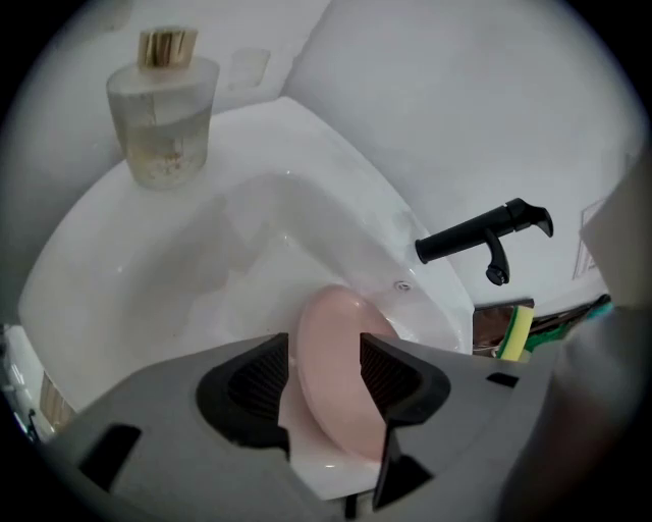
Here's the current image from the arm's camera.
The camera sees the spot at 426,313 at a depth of 275 millimetres.
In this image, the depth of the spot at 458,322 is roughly 295 millimetres.
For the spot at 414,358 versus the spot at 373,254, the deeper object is the spot at 373,254.
